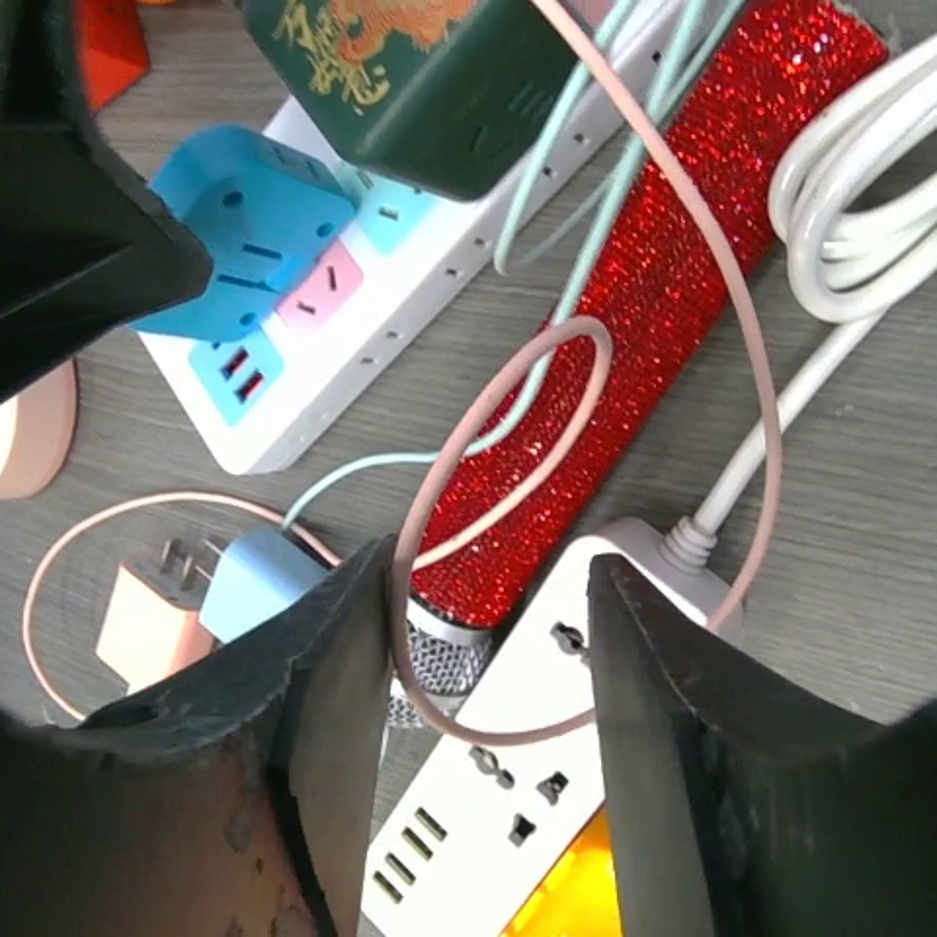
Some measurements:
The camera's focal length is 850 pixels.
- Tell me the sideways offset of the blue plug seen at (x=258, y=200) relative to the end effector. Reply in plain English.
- For the blue plug seen at (x=258, y=200): 6.4 cm to the left.
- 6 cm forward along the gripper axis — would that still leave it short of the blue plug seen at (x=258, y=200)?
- Yes.
